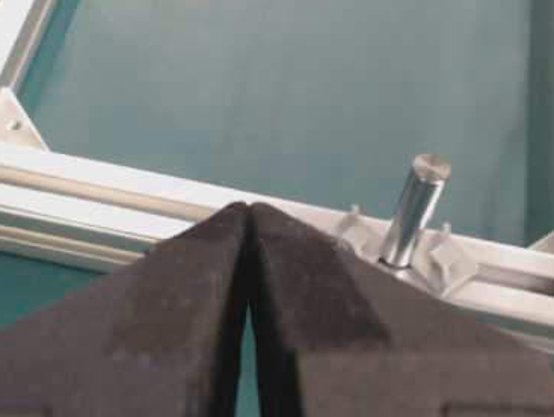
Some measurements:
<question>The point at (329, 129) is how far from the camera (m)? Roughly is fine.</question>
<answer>Depth: 0.41 metres.</answer>
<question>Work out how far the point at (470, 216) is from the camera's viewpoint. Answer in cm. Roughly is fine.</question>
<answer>Approximately 39 centimetres.</answer>
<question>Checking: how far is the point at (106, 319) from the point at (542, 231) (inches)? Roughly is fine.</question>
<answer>Around 13 inches.</answer>
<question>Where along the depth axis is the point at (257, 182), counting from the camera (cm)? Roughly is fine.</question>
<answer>The camera is 39 centimetres from the point at (257, 182).</answer>
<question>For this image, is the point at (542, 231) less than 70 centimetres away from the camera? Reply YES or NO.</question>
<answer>YES</answer>
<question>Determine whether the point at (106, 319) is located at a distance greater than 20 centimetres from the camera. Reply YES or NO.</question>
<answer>NO</answer>
